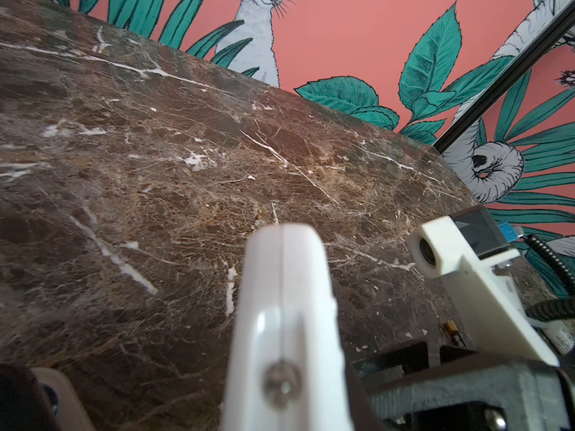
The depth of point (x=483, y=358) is 10.1 cm.
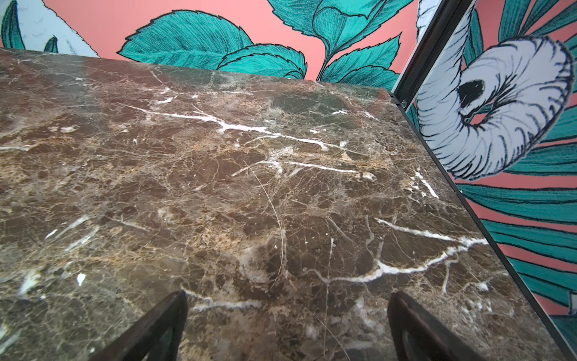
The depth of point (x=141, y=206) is 18.4 cm.
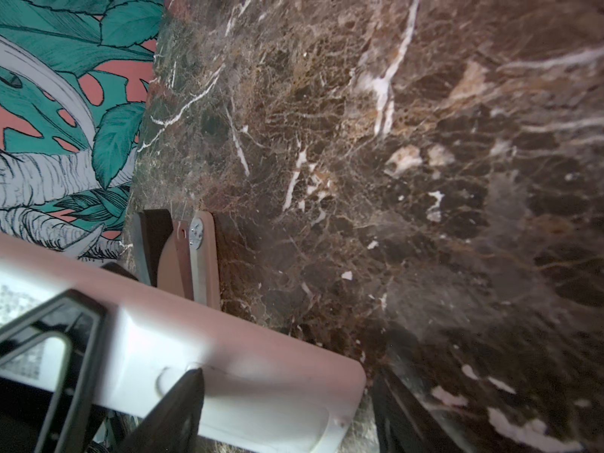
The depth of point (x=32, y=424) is 8.9 cm.
